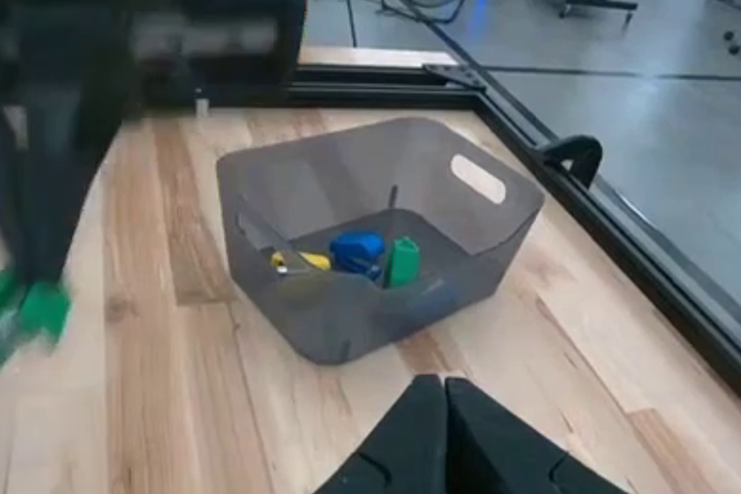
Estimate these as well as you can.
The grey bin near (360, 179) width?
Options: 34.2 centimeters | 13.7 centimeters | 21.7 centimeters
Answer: 21.7 centimeters
